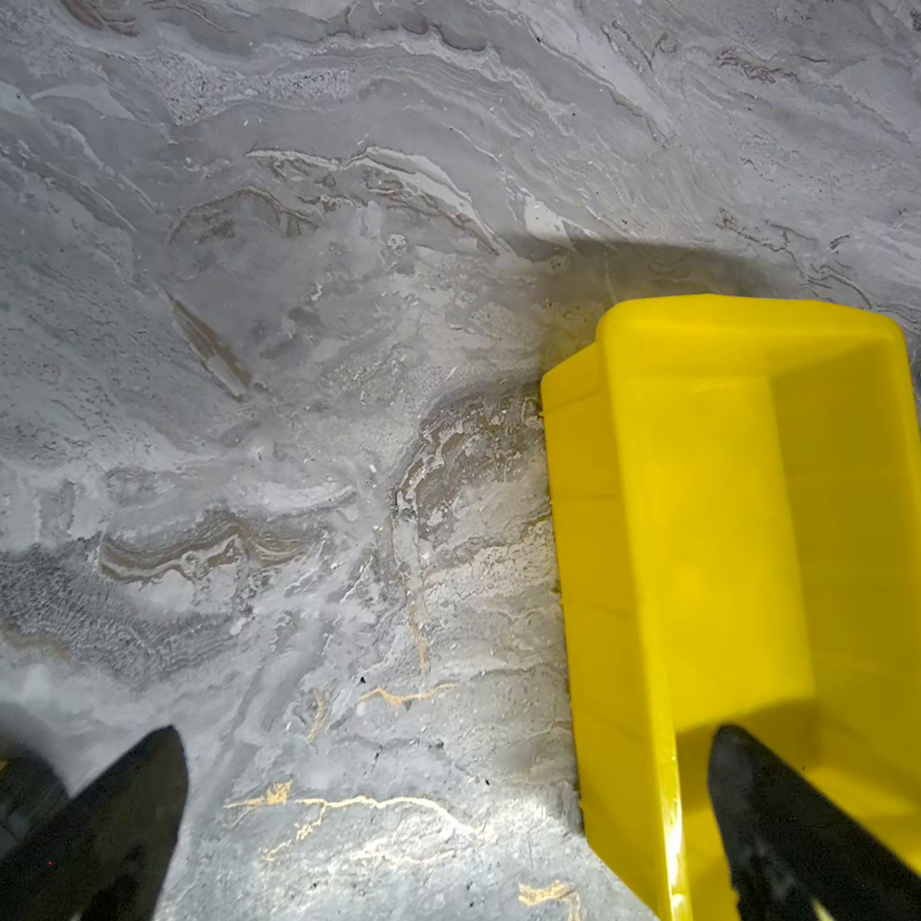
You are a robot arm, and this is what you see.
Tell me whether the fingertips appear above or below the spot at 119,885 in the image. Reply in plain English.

The fingertips appear above the spot at 119,885 in the image.

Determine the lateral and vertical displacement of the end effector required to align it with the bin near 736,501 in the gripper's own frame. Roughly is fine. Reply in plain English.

In gripper coordinates, pointing the fingers straight at the bin near 736,501 calls for a shift of 169 millimeters to the right and 76 millimeters down.

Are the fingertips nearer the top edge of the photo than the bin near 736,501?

No.

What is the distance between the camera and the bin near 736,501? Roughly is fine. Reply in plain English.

The bin near 736,501 sits about 317 millimeters away.

